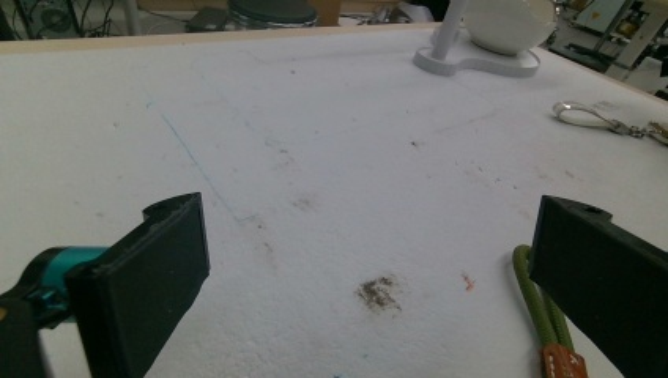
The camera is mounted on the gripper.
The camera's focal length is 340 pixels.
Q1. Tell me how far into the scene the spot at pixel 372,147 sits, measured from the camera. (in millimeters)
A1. About 281mm from the camera.

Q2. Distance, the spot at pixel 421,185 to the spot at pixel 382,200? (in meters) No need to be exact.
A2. Roughly 0.04m.

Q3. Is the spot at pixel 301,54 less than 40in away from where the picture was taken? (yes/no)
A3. yes

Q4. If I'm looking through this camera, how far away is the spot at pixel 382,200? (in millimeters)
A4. Close to 235mm.

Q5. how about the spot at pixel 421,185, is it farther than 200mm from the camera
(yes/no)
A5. yes

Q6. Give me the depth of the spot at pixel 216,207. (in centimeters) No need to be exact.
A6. The depth is 20cm.

